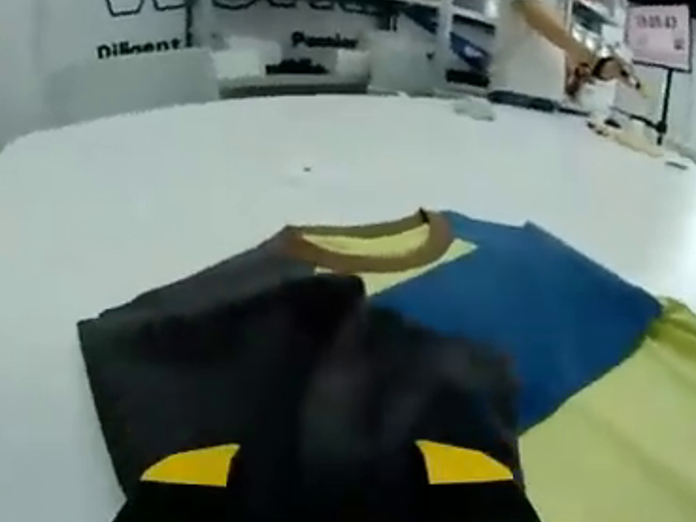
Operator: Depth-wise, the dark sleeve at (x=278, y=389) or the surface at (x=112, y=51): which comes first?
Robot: The dark sleeve at (x=278, y=389)
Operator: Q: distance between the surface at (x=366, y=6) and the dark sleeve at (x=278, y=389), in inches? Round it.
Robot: 121 in
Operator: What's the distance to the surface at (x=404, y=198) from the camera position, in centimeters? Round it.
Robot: 37 cm
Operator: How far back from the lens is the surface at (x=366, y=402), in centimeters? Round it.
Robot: 14 cm
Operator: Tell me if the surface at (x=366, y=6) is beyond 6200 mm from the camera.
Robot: No
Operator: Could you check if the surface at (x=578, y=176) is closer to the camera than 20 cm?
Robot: No
